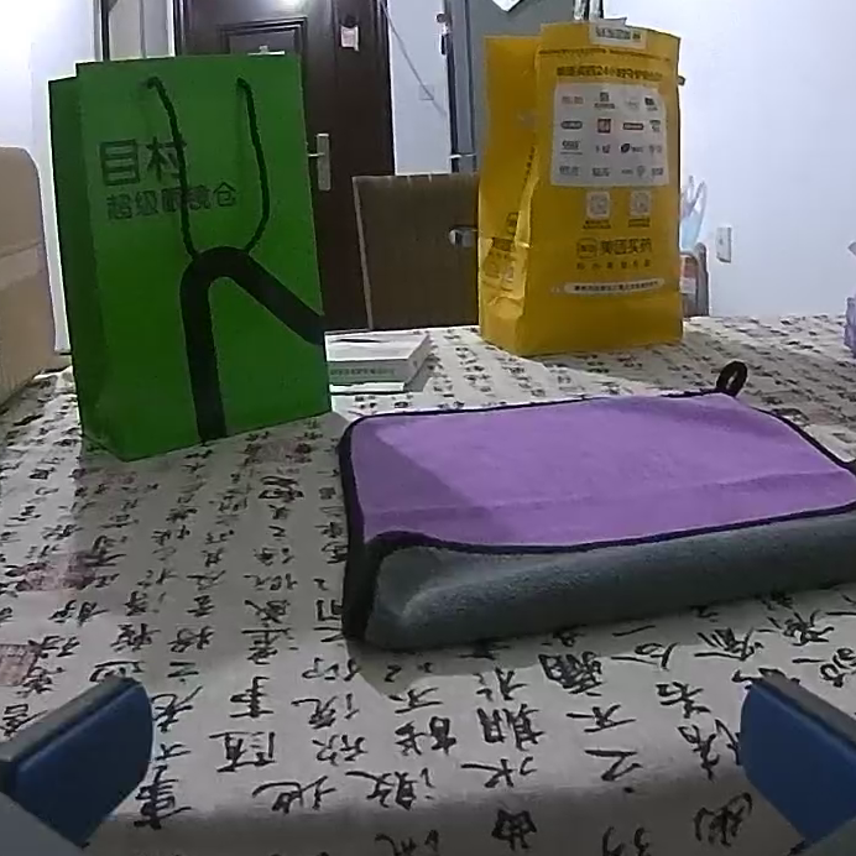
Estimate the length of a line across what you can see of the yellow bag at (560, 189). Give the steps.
Actual size: about 19.7 cm
Edge pixels: (479, 190), (679, 188)
Size in the image = sqrt((679 - 479)^2 + (190 - 188)^2) = 200 px
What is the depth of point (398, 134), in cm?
472.0
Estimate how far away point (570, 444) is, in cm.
58.0
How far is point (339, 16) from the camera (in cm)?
466.9
